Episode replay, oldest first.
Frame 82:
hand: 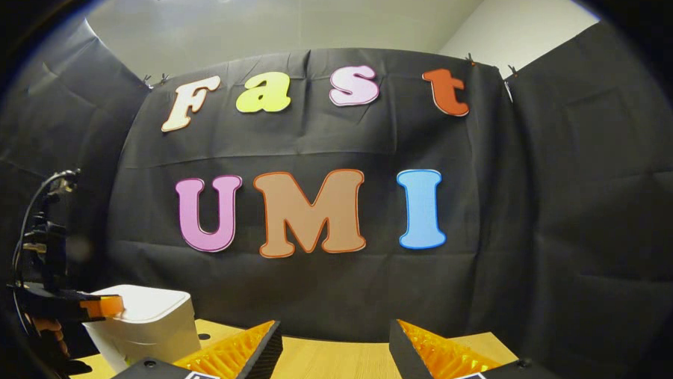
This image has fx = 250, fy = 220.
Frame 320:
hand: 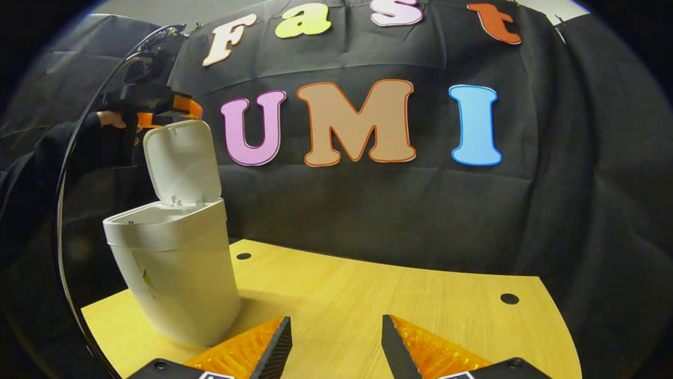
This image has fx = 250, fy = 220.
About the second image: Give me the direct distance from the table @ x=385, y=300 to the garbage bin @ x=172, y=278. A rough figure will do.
About 18 in.
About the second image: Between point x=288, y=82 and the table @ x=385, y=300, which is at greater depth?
Point x=288, y=82 is further away.
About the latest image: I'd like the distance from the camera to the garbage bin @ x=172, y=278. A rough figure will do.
That's 11 in.
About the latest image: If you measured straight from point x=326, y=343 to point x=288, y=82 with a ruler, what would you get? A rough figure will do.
It's about 33 in.
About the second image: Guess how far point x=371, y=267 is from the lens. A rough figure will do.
Depth: 27 in.
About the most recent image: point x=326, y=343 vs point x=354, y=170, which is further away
Point x=354, y=170, it's more distant.
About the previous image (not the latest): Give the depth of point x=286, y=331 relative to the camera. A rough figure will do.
Looks like 26 in.
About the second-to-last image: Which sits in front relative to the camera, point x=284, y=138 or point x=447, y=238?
Point x=447, y=238, by the look of it.
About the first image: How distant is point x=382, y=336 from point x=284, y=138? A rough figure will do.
It comes to 32 in.
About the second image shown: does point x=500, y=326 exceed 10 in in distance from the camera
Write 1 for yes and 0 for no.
1
